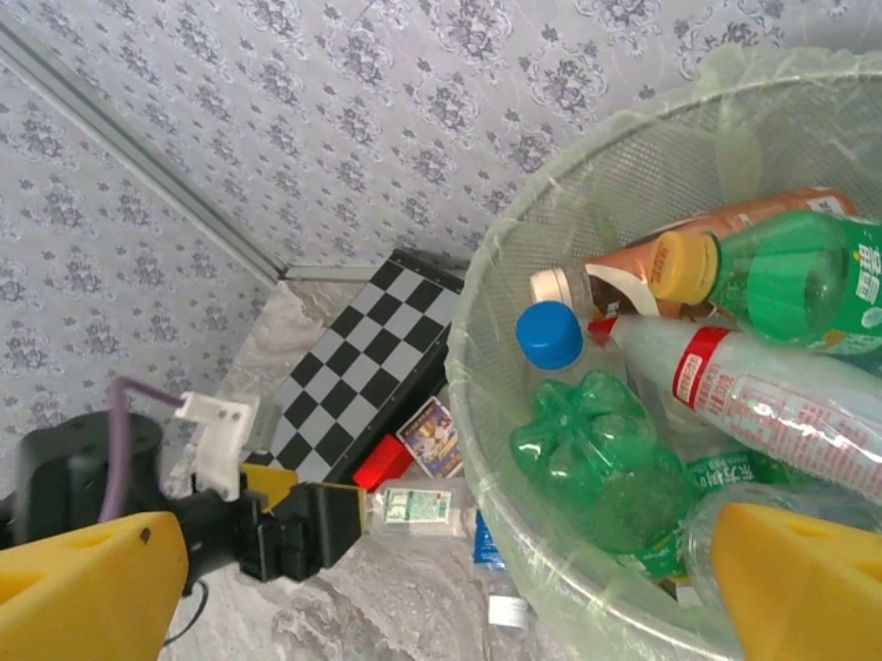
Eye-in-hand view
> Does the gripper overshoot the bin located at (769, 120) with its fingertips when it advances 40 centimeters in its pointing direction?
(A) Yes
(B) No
A
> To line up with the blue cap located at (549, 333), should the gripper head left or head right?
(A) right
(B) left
A
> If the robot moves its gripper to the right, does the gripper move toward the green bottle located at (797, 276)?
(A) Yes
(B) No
A
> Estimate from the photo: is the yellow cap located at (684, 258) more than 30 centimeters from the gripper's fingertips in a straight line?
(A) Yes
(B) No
B
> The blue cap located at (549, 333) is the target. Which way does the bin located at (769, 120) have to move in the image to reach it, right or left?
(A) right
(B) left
B
